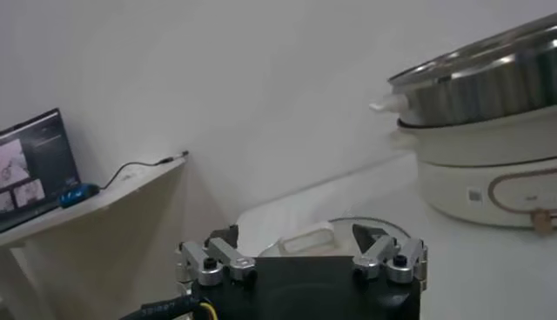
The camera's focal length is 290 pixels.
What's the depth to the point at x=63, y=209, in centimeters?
56.5 cm, roughly.
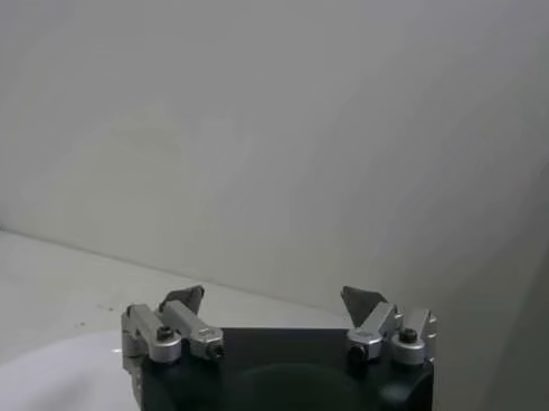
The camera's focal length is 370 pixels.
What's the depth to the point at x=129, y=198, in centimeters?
56.6 cm, roughly.
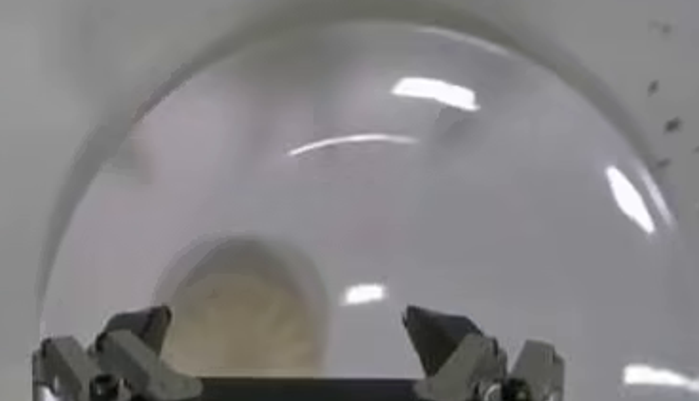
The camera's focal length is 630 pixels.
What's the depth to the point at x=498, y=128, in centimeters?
32.1 cm, roughly.
